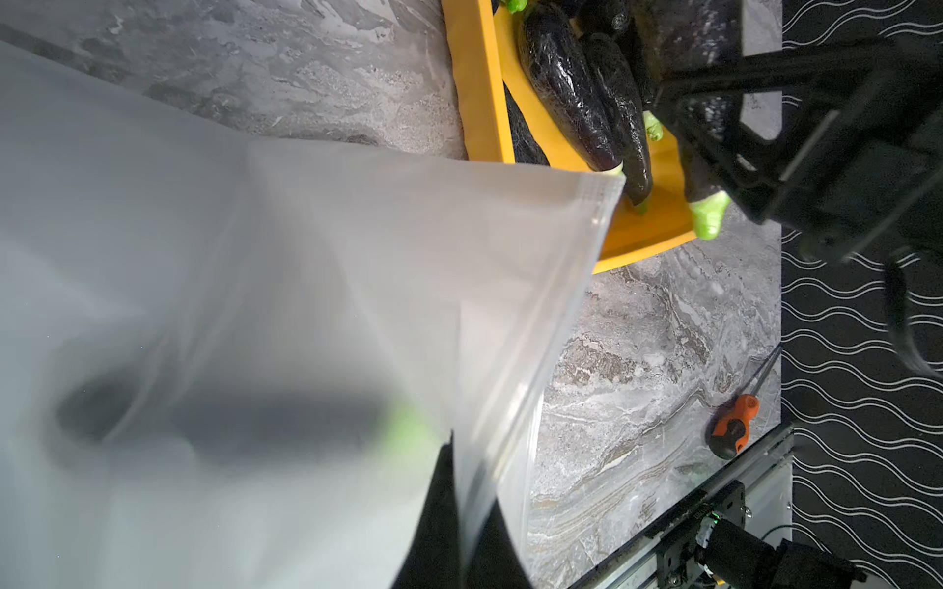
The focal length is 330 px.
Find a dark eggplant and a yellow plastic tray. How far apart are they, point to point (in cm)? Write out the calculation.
Dark eggplant: pixel (548, 45), depth ≈ 23.9 cm
Yellow plastic tray: pixel (483, 45), depth ≈ 19.4 cm
Difference across the image ≈ 5.8 cm
Depth difference = 23.9 - 19.4 = 4.5 cm
Total distance = sqrt(difference across the image^2 + depth difference^2) = sqrt(5.8^2 + 4.5^2) = 7.3 cm
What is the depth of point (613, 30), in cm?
26.6
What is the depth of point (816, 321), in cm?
54.4
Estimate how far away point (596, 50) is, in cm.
26.2
